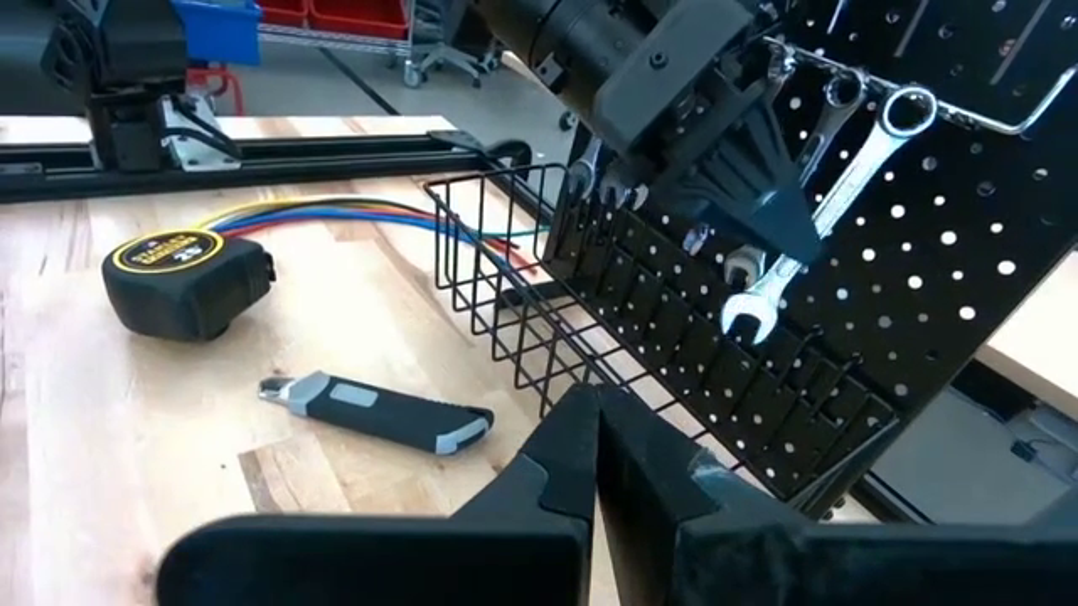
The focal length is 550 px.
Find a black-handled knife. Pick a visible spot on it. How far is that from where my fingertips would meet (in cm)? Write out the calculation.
Where the fingertips would meet: pixel (595, 398), depth ≈ 10.9 cm
Black-handled knife: pixel (432, 426), depth ≈ 33.8 cm
Ahead = object depth − fingertip depth = 33.8 − 10.9 = 22.9 cm
Right of the fingertips ≈ -7.9 cm
Down from the fingertips ≈ 5.7 cm
Straight-line distance = √(ahead² + right² + down²) = √(22.9² + (-7.9)² + 5.7²) = 24.9 cm
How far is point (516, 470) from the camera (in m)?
0.068
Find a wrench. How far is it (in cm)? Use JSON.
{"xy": [753, 303], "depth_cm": 31.5}
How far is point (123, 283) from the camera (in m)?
0.332
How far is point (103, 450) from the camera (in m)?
0.300
